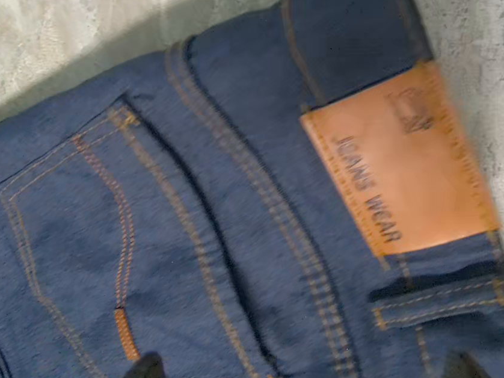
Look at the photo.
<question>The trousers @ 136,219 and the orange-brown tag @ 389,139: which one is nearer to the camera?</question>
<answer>The orange-brown tag sits closer.</answer>
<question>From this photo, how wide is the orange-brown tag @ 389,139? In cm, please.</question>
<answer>Approximately 5.5 centimeters.</answer>
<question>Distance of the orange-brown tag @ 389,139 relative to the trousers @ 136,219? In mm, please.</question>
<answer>Looks like 135 millimeters.</answer>
